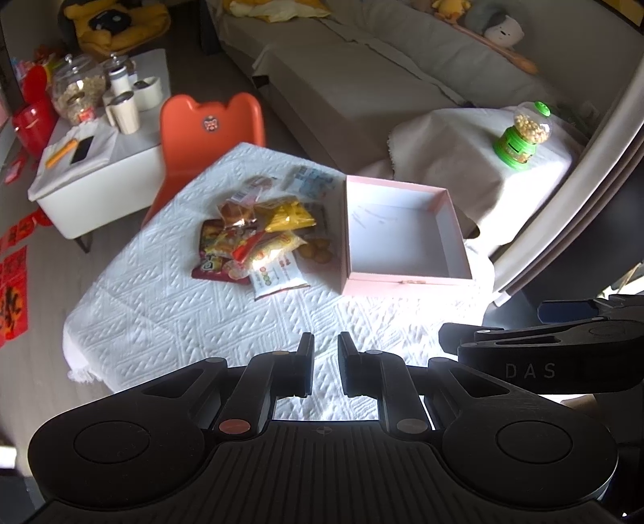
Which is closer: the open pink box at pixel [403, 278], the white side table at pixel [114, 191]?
the open pink box
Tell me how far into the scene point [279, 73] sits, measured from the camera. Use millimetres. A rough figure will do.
~1171 mm
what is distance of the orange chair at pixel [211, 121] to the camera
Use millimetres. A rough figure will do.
~729 mm
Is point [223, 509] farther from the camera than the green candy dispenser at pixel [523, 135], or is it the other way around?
the green candy dispenser at pixel [523, 135]
